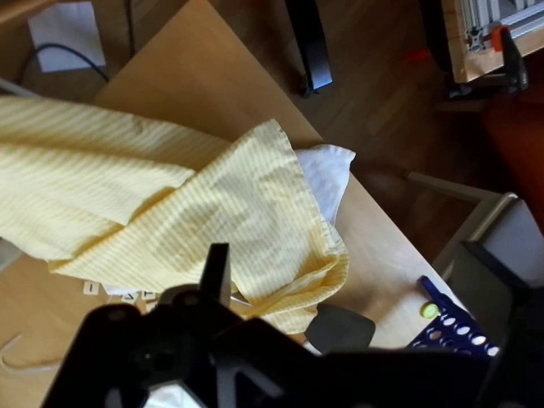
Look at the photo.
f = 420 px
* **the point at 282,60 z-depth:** 1.34 m
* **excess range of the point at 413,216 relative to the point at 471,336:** 0.95 m
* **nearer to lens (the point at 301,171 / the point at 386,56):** the point at 301,171
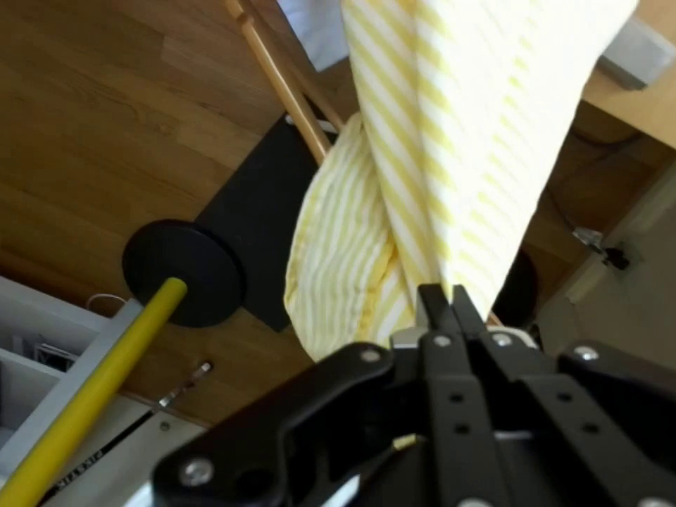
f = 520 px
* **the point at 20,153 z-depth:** 1.38 m
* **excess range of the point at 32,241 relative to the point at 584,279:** 0.27 m
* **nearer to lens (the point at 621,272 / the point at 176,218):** the point at 621,272
